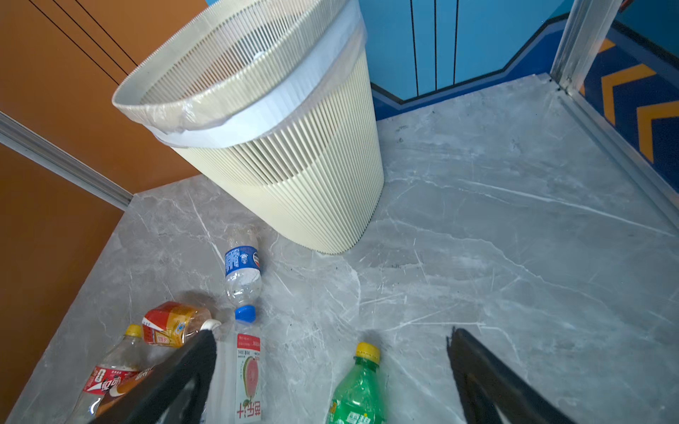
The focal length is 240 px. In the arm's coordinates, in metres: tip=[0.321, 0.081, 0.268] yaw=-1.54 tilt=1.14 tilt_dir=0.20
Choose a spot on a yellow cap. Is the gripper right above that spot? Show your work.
Yellow cap: at (366, 351)
Where the gripper would land: (405, 375)
Gap right in the image ≈ -0.038 m
Gap up in the image ≈ 0.023 m
Image right, in the arm's axes = (cos(yaw), sin(yaw)) = (cos(-1.54), sin(-1.54)) = (0.031, -1.000)
Image up, in the arm's axes = (-sin(yaw), cos(yaw)) = (1.000, 0.031)
Move = gap right × image right + gap up × image up = -0.038 × (0.031, -1.000) + 0.023 × (1.000, 0.031) = (0.022, 0.039) m
New position = tip + move = (0.321, 0.081) + (0.022, 0.039) = (0.343, 0.120) m
Length of the move = √(0.022² + 0.039²) = 0.045 m
Lined up (within 0.02 m)? 0.045 ≥ 0.02, so no
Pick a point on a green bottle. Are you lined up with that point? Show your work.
Green bottle: at (357, 407)
Where the gripper would land: (405, 375)
Gap right in the image ≈ -0.049 m
Gap up in the image ≈ -0.026 m
Image right, in the arm's axes = (cos(yaw), sin(yaw)) = (cos(-1.54), sin(-1.54)) = (0.031, -1.000)
Image up, in the arm's axes = (-sin(yaw), cos(yaw)) = (1.000, 0.031)
Move = gap right × image right + gap up × image up = -0.049 × (0.031, -1.000) + (-0.026) × (1.000, 0.031) = (-0.028, 0.048) m
New position = tip + move = (0.321, 0.081) + (-0.028, 0.048) = (0.293, 0.129) m
Length of the move = √((-0.028)² + 0.048²) = 0.056 m
Lined up (within 0.02 m)? 0.056 ≥ 0.02, so no
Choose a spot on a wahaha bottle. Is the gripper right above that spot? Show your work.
Wahaha bottle: at (173, 321)
Where the gripper would land: (405, 375)
Gap right in the image ≈ -0.339 m
Gap up in the image ≈ 0.073 m
Image right, in the arm's axes = (cos(yaw), sin(yaw)) = (cos(-1.54), sin(-1.54)) = (0.031, -1.000)
Image up, in the arm's axes = (-sin(yaw), cos(yaw)) = (1.000, 0.031)
Move = gap right × image right + gap up × image up = -0.339 × (0.031, -1.000) + 0.073 × (1.000, 0.031) = (0.062, 0.341) m
New position = tip + move = (0.321, 0.081) + (0.062, 0.341) = (0.383, 0.422) m
Length of the move = √(0.062² + 0.341²) = 0.347 m
Lined up (within 0.02 m)? 0.347 ≥ 0.02, so no
